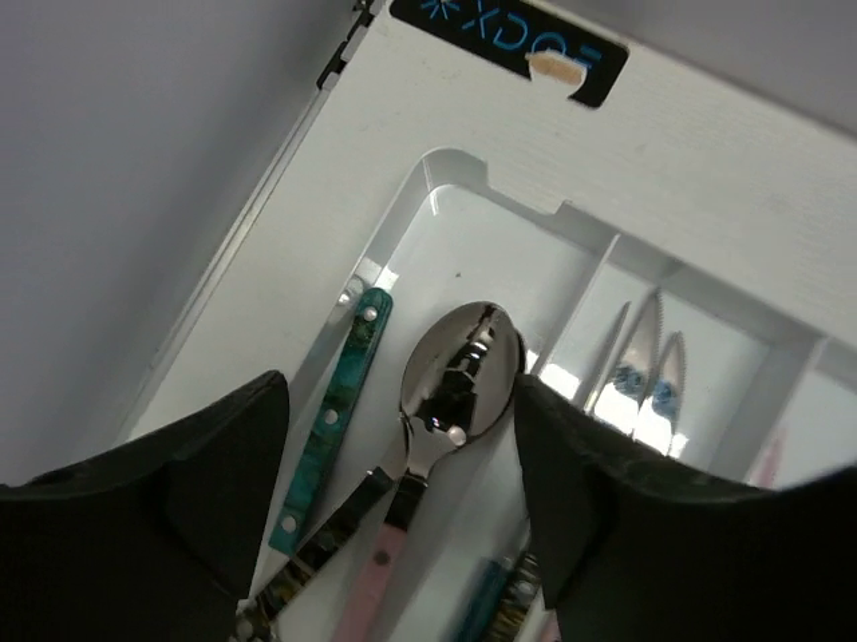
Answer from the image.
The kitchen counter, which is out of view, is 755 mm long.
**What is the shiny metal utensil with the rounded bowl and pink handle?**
A spoon

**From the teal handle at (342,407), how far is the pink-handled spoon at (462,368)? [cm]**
5.6 cm

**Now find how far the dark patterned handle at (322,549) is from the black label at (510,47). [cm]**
23.4 cm

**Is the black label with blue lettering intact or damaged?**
Damaged, partly torn away

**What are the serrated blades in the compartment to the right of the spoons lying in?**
A white divided tray

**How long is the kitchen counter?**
The kitchen counter is 755 mm long.

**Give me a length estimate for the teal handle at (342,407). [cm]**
11.5 cm

